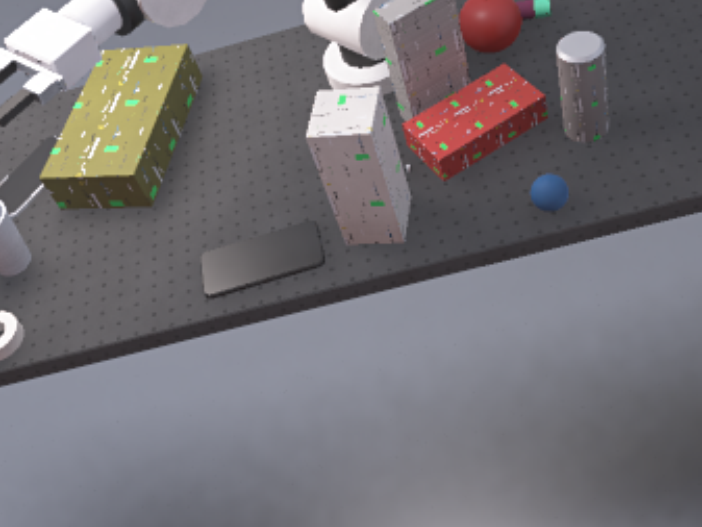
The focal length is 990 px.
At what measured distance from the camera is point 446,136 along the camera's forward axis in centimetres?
119.1

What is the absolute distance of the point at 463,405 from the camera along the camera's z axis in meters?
1.723

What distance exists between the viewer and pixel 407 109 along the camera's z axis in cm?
124.7

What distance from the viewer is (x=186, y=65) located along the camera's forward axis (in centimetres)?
138.8

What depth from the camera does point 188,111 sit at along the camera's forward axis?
54.90 inches

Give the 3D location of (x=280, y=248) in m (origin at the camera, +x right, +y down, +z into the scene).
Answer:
(-0.085, -0.018, 1.184)

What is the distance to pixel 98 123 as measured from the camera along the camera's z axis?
1326 mm

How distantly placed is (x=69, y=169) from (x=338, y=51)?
1.287ft

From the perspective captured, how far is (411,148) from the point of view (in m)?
1.245

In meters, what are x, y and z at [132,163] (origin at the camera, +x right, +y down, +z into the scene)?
(-0.280, -0.128, 1.259)

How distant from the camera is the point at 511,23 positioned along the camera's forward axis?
4.175ft

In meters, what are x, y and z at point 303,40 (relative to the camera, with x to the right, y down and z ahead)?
(-0.071, -0.326, 1.438)

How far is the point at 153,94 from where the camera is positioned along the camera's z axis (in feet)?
4.389
